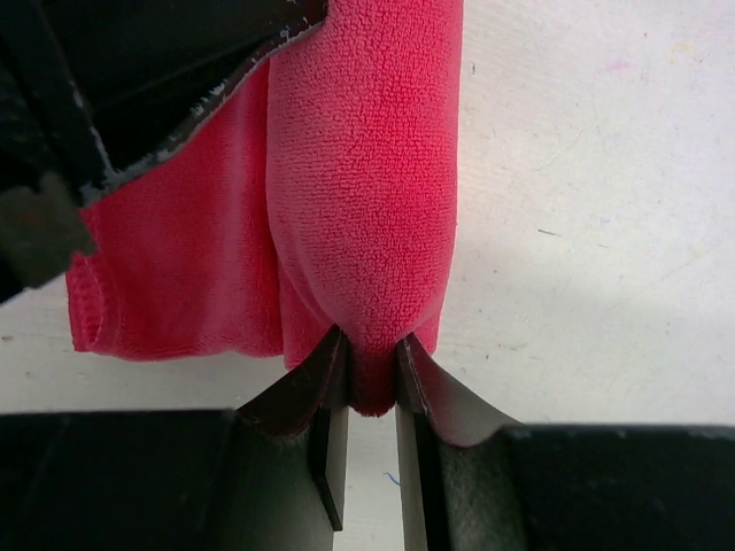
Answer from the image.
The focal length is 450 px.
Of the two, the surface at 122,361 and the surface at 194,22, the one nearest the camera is the surface at 194,22.
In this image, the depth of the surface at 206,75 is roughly 8 cm.
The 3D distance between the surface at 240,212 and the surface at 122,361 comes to 8 cm.
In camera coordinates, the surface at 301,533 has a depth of 6 cm.
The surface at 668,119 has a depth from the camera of 22 cm.
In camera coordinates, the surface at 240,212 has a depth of 16 cm.
